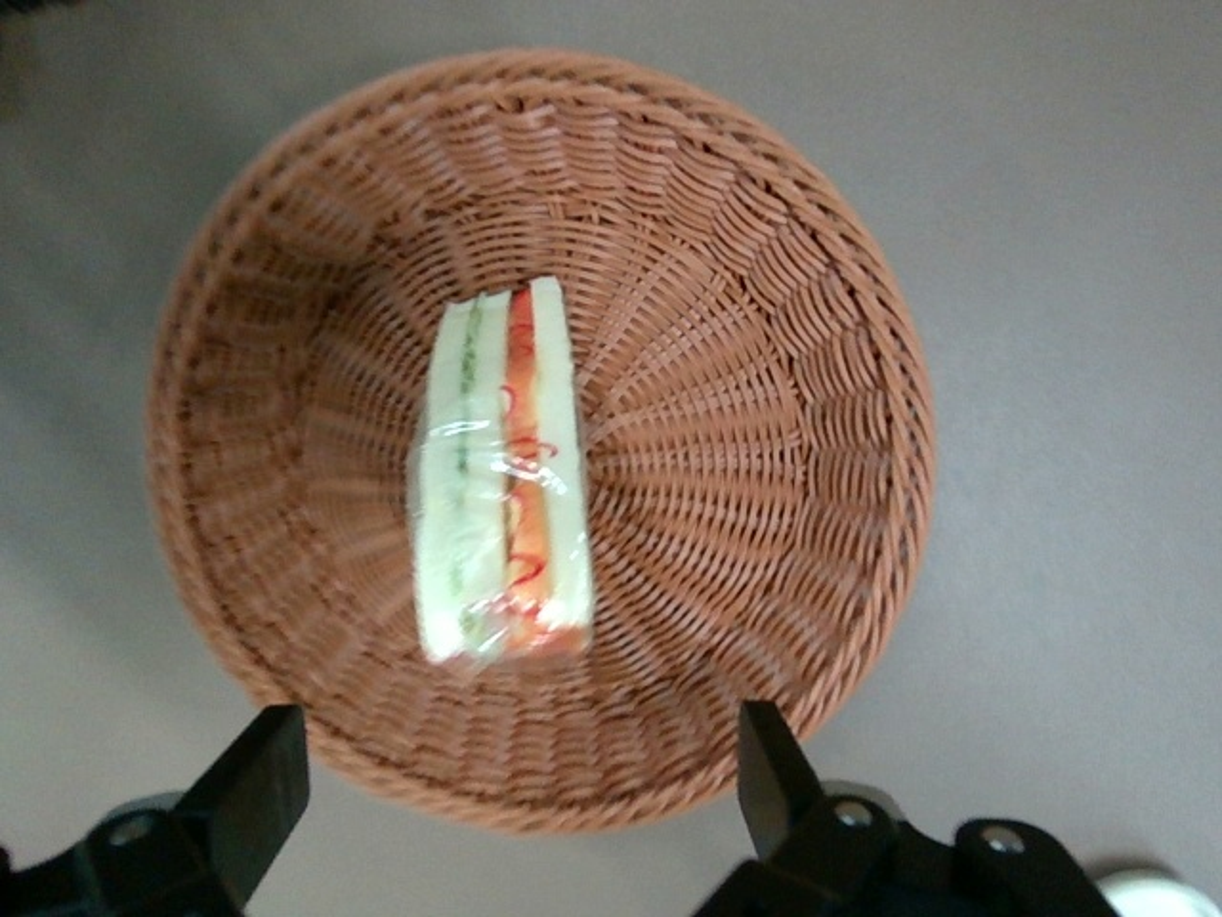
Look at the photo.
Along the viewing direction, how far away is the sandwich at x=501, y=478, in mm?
238 mm
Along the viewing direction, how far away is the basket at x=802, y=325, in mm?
285 mm
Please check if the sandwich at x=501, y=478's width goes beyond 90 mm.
Nope
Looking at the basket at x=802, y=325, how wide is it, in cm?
29.0 cm
